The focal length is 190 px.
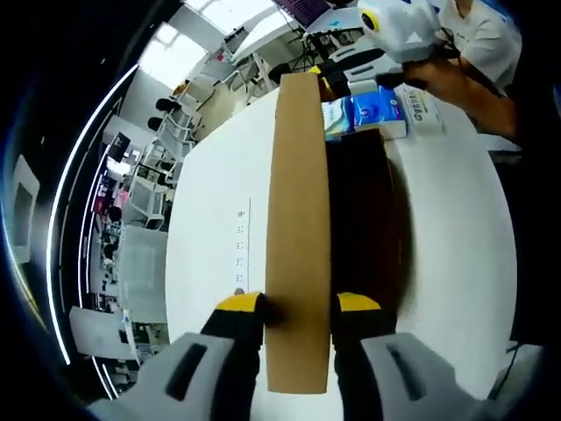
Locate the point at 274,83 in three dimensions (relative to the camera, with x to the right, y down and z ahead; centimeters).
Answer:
(-23.5, -155.0, 182.9)

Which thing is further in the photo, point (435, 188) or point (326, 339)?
point (435, 188)

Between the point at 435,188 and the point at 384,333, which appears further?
the point at 435,188

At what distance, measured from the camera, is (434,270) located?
0.224 m

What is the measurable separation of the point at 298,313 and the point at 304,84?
0.198 metres

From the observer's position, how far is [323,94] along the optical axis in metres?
0.175

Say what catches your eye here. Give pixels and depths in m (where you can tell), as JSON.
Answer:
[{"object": "brown cardboard shoe box lid", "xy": [298, 219], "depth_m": 0.117}, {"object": "white table", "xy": [211, 174], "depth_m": 0.660}, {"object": "dark open box", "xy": [369, 219]}, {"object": "white shirt", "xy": [478, 39]}]

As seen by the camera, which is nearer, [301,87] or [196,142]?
[301,87]

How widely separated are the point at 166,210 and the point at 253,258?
2418 mm

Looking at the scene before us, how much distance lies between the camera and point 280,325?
9.7cm

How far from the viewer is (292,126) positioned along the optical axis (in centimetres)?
13.7

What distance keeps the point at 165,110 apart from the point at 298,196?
12.105 ft

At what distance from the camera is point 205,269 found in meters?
0.527

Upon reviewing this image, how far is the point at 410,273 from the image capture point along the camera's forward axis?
0.809ft

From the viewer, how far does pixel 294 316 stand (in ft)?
0.321

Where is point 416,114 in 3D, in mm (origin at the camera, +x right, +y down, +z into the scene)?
(249, -200, 277)

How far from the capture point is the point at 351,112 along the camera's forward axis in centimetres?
32.3

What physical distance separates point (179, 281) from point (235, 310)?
0.729 meters
